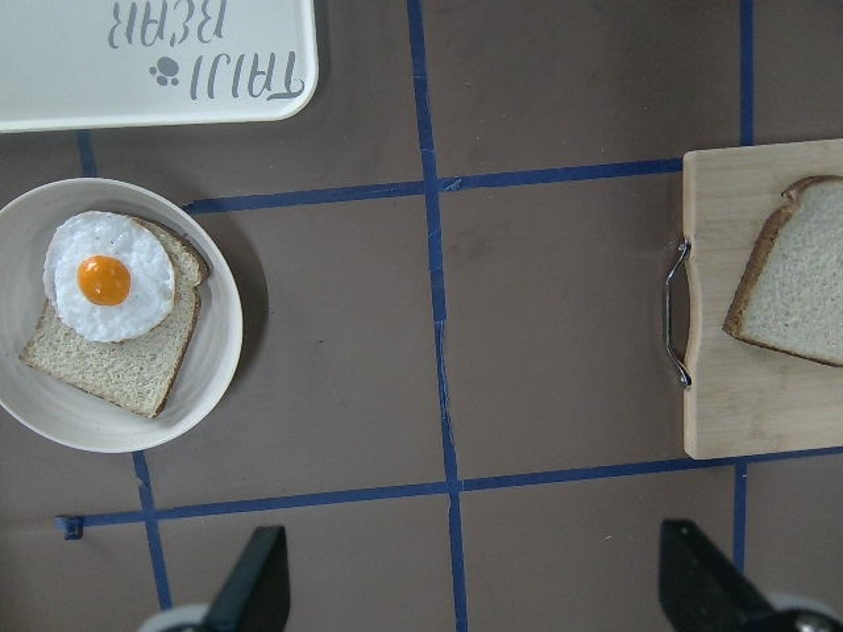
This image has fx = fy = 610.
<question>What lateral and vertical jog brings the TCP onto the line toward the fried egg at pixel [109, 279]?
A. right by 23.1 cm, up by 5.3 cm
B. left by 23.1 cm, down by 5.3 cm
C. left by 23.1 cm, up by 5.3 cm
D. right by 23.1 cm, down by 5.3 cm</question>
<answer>C.</answer>
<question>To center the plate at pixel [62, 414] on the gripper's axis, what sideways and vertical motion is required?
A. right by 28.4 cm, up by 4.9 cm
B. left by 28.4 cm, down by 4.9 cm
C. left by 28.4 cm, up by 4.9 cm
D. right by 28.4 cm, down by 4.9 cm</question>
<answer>B.</answer>
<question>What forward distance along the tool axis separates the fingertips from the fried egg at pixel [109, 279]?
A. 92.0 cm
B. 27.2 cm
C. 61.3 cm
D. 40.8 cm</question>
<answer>B.</answer>
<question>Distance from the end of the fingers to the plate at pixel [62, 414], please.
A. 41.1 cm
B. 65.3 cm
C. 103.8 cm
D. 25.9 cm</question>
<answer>A.</answer>
